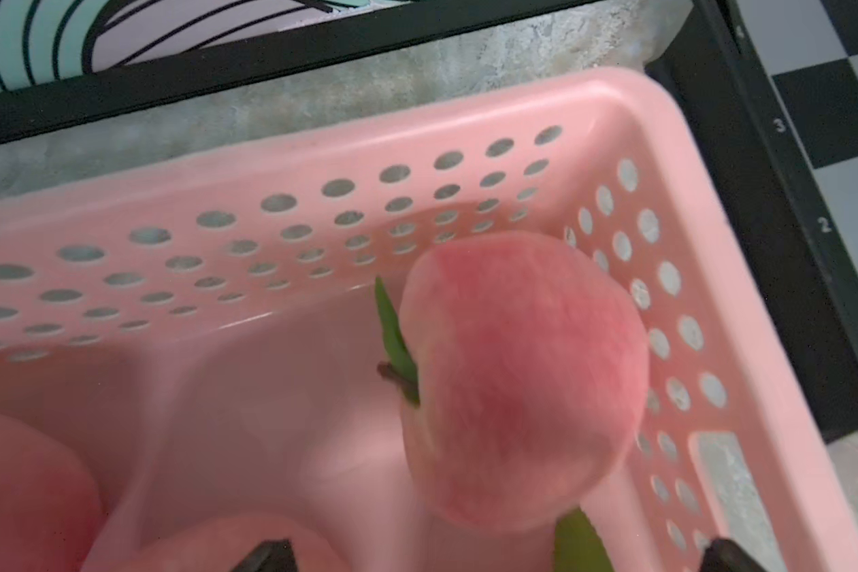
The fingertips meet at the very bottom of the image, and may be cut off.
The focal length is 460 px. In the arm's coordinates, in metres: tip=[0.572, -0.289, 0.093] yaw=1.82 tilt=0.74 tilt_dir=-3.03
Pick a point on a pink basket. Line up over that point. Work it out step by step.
Pink basket: pixel (144, 309)
Going straight down, the gripper lands at: (466, 503)
Gap right in the image ~ -0.104 m
Gap up in the image ~ 0.059 m
Image right, in the arm's axes = (cos(yaw), sin(yaw)) = (cos(1.82), sin(1.82)) = (-0.247, 0.969)
Image up, in the arm's axes = (-sin(yaw), cos(yaw)) = (-0.969, -0.247)
Move = gap right * image right + gap up * image up = -0.104 * (-0.247, 0.969) + 0.059 * (-0.969, -0.247) = (-0.031, -0.115) m
New position = tip + move = (0.572, -0.289) + (-0.031, -0.115) = (0.541, -0.404) m
Distance to move = sqrt((-0.031)**2 + (-0.115)**2) = 0.119 m
Lined up to begin with (within 0.02 m)? 0.119 >= 0.02, so no
